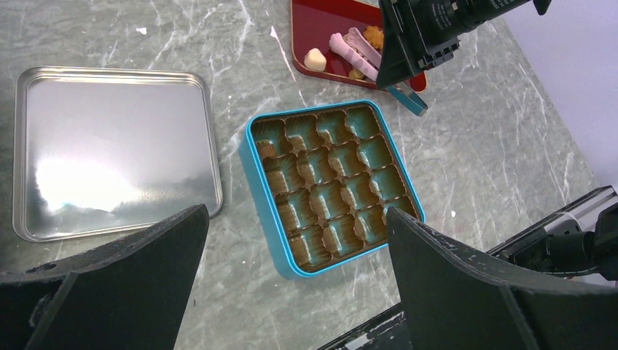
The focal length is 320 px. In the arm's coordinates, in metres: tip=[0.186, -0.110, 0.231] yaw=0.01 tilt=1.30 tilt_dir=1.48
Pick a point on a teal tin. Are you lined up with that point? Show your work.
Teal tin: pixel (329, 178)
Spot straight below the gripper: (227, 266)
Error right in the image ≈ 0.109 m
Error up in the image ≈ 0.111 m
Image right, in the arm's axes = (cos(yaw), sin(yaw)) = (cos(0.01), sin(0.01)) = (1.000, 0.010)
Image up, in the arm's axes = (-sin(yaw), cos(yaw)) = (-0.010, 1.000)
Move = error right × image right + error up × image up = 0.109 × (1.000, 0.010) + 0.111 × (-0.010, 1.000) = (0.108, 0.112) m
Target = tip + move = (0.186, -0.110) + (0.108, 0.112) = (0.294, 0.002) m
Distance to move = √(0.108² + 0.112²) = 0.156 m
Lined up (within 0.02 m)? 0.156 ≥ 0.02, so no
